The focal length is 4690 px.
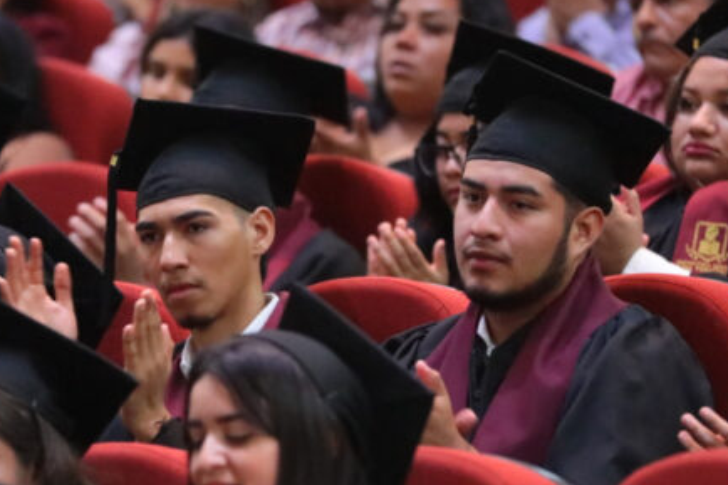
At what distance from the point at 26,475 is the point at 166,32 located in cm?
493

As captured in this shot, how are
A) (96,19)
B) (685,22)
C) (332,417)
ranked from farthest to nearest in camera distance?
(96,19) > (685,22) > (332,417)

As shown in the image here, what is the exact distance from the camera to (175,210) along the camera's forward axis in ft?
26.6

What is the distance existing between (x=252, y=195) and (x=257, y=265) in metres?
0.12

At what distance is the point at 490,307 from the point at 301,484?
1.37 m

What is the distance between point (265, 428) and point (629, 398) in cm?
102

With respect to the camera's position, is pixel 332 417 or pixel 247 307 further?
pixel 247 307

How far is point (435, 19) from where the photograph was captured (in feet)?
35.6

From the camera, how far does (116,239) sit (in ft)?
31.3

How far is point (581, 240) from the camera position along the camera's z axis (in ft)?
24.4

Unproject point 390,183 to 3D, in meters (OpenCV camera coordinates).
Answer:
(0.05, -0.12, 9.79)

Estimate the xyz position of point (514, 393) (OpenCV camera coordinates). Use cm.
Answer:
(23, 23, 725)

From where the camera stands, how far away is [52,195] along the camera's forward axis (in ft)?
33.4

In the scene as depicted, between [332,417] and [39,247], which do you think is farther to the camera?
[39,247]

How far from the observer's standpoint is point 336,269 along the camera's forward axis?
31.2 ft

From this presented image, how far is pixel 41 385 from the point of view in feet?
22.1

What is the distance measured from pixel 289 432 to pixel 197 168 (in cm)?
215

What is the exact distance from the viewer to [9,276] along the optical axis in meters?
7.68

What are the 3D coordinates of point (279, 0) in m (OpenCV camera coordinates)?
(-0.25, -0.71, 13.75)

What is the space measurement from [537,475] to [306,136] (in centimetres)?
221

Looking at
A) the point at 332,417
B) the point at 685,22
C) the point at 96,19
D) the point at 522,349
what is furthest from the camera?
the point at 96,19

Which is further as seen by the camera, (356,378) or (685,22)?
(685,22)

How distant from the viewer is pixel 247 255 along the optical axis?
814 centimetres
